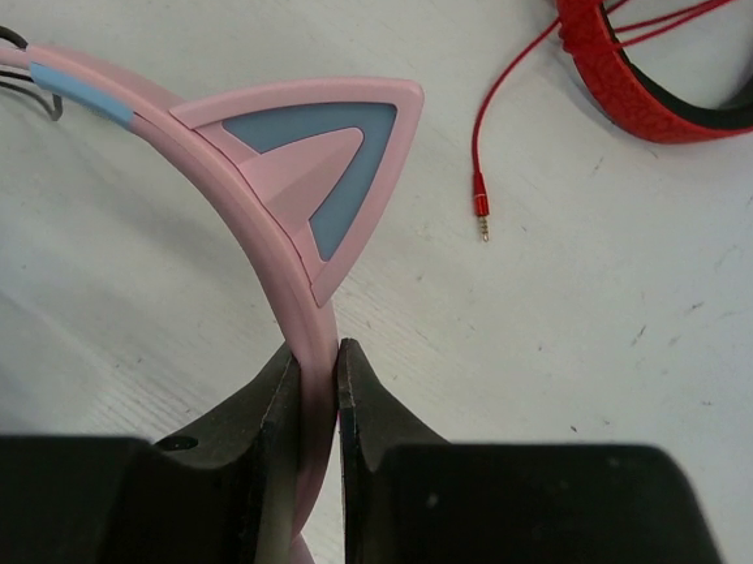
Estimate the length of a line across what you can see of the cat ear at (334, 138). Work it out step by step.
Real size ≈ 3.9 cm
Edges: (258, 198), (408, 82)
Apparent size = sqrt((408 - 258)^2 + (198 - 82)^2) = 190 px
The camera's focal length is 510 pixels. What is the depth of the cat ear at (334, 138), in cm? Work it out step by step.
Distance = focal length * real size / apparent size = 510 * 3.9 / 190 = 10.5 cm
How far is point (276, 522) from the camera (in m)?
0.087
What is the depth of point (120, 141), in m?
0.252
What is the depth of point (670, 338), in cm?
30.6
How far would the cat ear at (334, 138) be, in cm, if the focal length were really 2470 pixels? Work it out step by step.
Distance = focal length * real size / apparent size = 2470 * 3.9 / 190 = 50.7 cm
